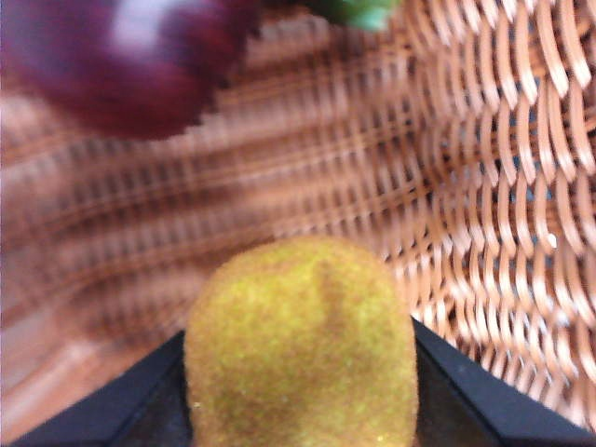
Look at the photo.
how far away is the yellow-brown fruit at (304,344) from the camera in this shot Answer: Roughly 82 millimetres.
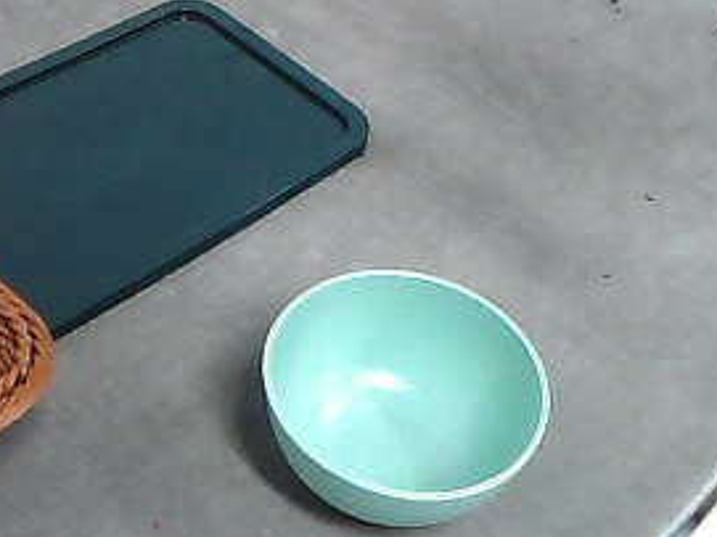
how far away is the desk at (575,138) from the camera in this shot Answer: Roughly 711 millimetres.
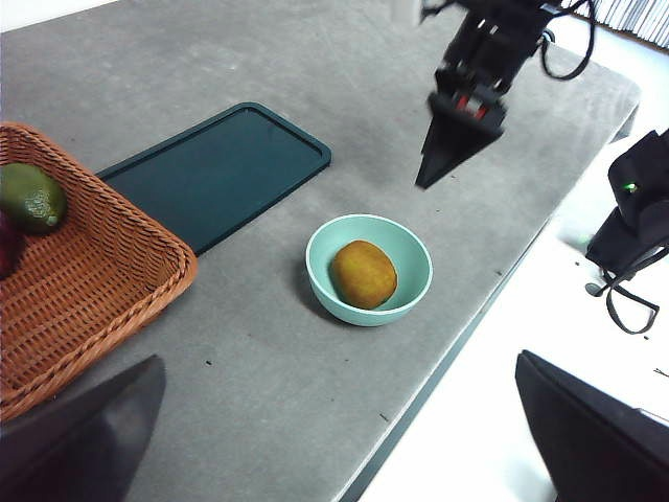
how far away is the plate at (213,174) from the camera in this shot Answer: Roughly 565 millimetres.
